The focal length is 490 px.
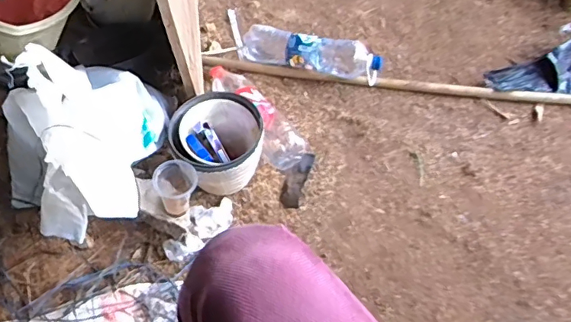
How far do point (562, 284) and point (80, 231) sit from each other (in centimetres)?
84.1

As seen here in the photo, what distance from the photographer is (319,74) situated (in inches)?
46.82

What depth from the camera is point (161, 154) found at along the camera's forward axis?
102.6 cm

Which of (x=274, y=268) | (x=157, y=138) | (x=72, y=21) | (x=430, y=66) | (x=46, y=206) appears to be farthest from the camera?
(x=430, y=66)

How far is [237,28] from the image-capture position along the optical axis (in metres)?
1.325

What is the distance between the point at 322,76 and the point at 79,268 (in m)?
0.685

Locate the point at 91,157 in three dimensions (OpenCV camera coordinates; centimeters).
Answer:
(-29.8, -0.5, 73.0)

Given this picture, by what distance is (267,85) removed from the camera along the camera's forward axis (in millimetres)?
1208

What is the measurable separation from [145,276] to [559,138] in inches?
35.67

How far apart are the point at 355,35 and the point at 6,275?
3.251 ft

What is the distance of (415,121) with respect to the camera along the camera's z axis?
116.1 centimetres

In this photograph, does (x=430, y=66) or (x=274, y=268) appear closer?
(x=274, y=268)

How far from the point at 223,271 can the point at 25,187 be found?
0.695m

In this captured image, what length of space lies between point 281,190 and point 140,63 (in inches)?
19.42

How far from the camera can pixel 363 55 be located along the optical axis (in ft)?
3.815

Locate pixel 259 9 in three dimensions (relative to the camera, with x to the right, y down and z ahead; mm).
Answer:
(-77, -429, 1372)

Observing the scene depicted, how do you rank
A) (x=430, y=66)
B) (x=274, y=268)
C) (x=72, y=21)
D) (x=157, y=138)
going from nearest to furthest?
(x=274, y=268) < (x=157, y=138) < (x=72, y=21) < (x=430, y=66)

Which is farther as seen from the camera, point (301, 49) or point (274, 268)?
point (301, 49)

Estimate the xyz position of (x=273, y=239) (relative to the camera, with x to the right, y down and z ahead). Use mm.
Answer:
(-10, 57, 378)

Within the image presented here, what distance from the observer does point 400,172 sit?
108.6cm

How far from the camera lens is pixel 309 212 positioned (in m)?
0.987

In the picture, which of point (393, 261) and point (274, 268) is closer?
point (274, 268)

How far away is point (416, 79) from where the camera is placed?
1250 millimetres
